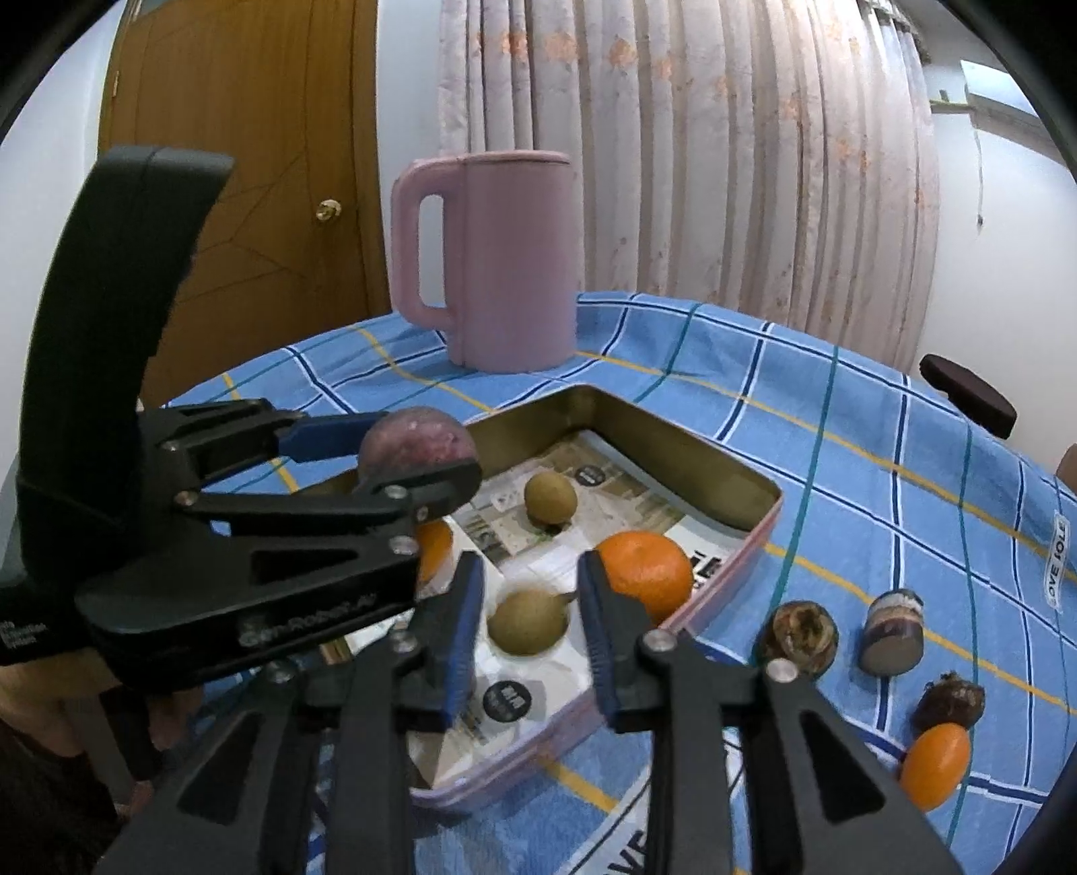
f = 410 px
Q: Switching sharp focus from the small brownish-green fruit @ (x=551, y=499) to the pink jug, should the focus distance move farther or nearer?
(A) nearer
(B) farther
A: (B)
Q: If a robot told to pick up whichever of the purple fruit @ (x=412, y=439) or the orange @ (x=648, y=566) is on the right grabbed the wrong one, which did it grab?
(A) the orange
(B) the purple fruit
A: (B)
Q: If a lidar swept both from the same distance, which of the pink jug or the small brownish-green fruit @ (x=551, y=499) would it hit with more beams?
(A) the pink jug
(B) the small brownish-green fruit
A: (A)
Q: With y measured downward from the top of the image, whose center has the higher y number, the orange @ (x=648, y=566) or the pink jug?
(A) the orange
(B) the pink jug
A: (A)
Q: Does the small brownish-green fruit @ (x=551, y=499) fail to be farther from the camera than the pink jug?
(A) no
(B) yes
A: (B)
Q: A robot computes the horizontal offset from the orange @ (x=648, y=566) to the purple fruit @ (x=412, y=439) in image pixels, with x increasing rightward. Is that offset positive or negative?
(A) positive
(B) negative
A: (B)
